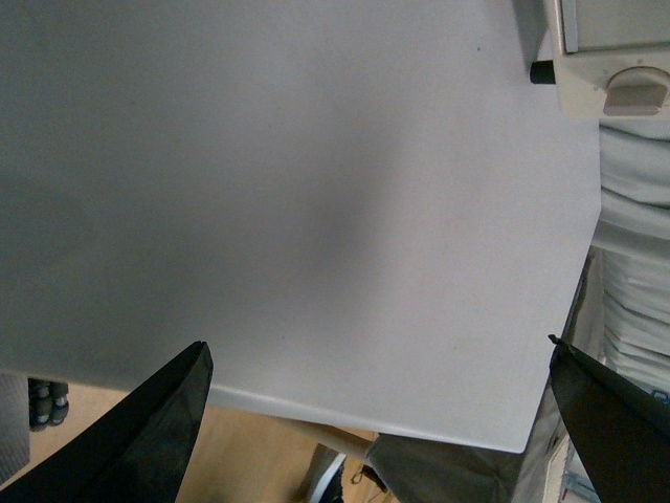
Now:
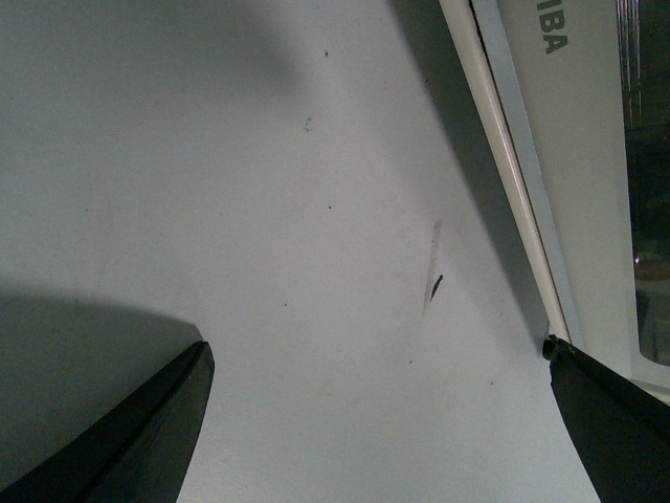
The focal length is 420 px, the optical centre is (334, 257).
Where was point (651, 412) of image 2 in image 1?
on the gripper
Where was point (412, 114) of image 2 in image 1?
out of view
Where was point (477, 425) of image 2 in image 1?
[465, 85]
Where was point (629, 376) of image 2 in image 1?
[615, 36]
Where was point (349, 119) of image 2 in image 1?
out of view
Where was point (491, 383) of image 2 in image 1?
[479, 49]
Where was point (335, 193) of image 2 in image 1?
out of view
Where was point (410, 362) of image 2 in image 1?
out of view
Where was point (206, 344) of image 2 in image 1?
on the gripper
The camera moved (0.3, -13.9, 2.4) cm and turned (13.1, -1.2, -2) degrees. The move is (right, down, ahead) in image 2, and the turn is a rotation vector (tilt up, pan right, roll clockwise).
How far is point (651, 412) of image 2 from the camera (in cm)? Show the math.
Match in image 1: it moves with the camera, so can't triangulate
Depth by eye: about 7.4 cm
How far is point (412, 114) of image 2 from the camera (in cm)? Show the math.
Match in image 1: out of view, so can't triangulate
Depth by eye: about 15.7 cm
